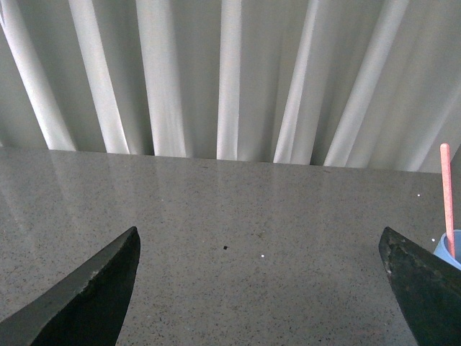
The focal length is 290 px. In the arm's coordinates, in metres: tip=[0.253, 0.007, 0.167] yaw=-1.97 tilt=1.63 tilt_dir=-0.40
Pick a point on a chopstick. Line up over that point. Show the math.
Chopstick: pixel (447, 194)
Where the gripper would land: below the picture
Gap right in the picture ≈ 0.228 m
Gap up in the picture ≈ 0.184 m
Picture right, in the arm's axes = (cos(yaw), sin(yaw)) = (cos(-1.97), sin(-1.97)) = (-0.389, -0.921)
Picture up, in the arm's axes = (-sin(yaw), cos(yaw)) = (0.921, -0.389)
Move = gap right · picture right + gap up · picture up = 0.228 · (-0.389, -0.921) + 0.184 · (0.921, -0.389) = (0.081, -0.282) m
Goal = tip + move = (0.253, 0.007) + (0.081, -0.282) = (0.334, -0.275) m
Distance to move = √(0.081² + (-0.282)²) = 0.293 m
Already lined up (within 0.02 m)? 0.293 ≥ 0.02, so no
